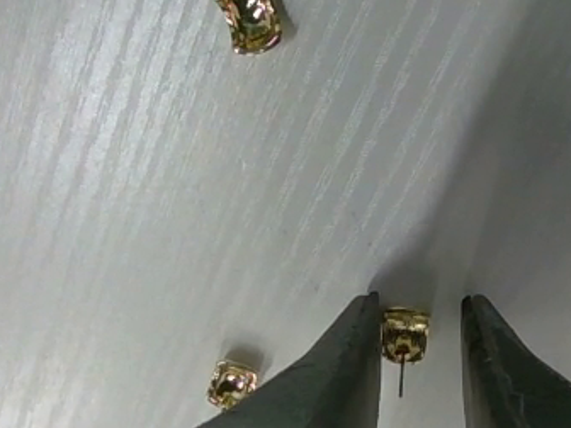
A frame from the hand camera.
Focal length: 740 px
Q1. Let me check the distance from pixel <418, 201> to pixel <566, 372>. Give it in inches. Just the number.
A1. 2.0

Q2. Between pixel <473, 185> and pixel <272, 0>, what's the distance, in inches? Just the number.
A2. 1.9

Q3. depth of pixel <378, 270>
Give it in inches. Just the number.
A3. 5.8

Q4. How far is pixel <376, 218> away from pixel <378, 270>, in inches? Just the number.
A4. 0.4

Q5. Is pixel <376, 218> less than 3 in from the camera? Yes or no?
A5. No.

